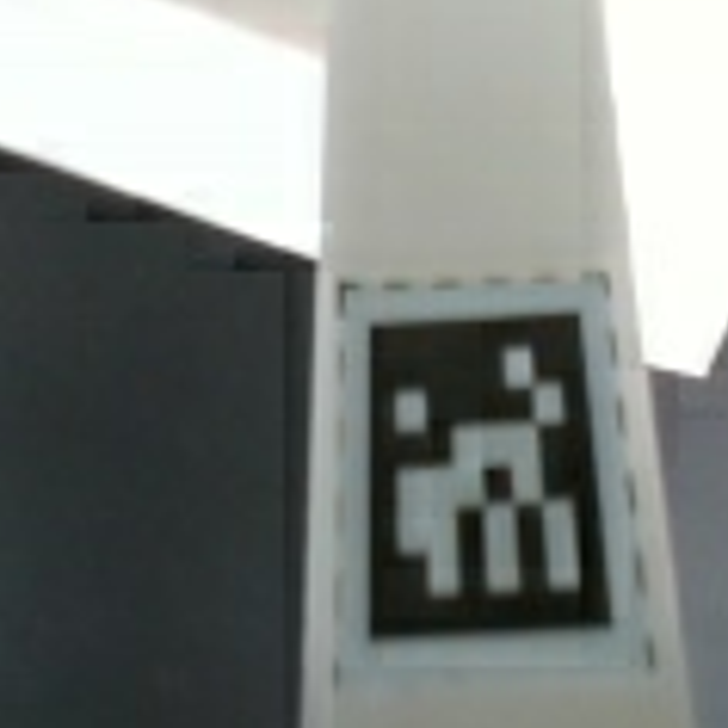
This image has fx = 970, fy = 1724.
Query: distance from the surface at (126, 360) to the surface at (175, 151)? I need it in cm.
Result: I'd say 7.6 centimetres.
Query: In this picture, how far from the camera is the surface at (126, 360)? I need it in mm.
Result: Maybe 250 millimetres.
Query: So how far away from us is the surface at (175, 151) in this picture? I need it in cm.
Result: The surface at (175, 151) sits about 18.1 centimetres away.
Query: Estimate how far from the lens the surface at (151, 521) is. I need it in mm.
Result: It's 277 millimetres away.
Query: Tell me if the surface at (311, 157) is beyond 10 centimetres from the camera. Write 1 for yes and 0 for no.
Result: 1
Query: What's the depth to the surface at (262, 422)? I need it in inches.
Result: Approximately 10.0 inches.
